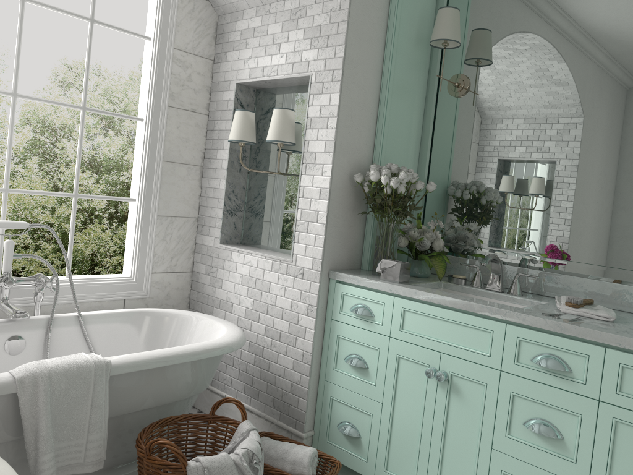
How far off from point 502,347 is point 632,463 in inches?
24.6

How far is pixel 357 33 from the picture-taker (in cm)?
311

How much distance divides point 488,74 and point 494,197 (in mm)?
747

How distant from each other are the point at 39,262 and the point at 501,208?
23.3 ft

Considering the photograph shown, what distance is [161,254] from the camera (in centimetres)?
370

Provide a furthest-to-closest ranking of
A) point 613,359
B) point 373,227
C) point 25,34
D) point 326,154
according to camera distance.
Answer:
point 25,34, point 373,227, point 326,154, point 613,359

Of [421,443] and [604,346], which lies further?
[421,443]

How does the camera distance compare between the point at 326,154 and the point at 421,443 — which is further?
the point at 326,154

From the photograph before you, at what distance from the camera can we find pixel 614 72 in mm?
2836

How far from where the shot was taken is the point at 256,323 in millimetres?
3418

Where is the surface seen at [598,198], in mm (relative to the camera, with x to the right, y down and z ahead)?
(1470, -81, 2860)

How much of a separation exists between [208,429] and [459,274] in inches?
67.6

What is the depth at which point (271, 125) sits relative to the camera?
325 centimetres

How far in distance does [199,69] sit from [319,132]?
1.17 metres

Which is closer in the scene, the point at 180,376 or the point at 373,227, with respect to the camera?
the point at 180,376

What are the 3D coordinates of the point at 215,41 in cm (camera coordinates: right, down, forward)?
(-71, -122, 385)

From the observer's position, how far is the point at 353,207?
3234 millimetres

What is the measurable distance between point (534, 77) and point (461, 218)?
0.91m

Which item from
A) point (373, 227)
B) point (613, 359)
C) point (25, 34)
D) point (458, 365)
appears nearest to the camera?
point (613, 359)

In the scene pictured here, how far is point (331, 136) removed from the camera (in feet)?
10.1

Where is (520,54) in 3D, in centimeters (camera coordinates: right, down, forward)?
(119, -93, 318)

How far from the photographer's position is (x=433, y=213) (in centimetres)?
352

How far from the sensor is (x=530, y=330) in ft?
7.70
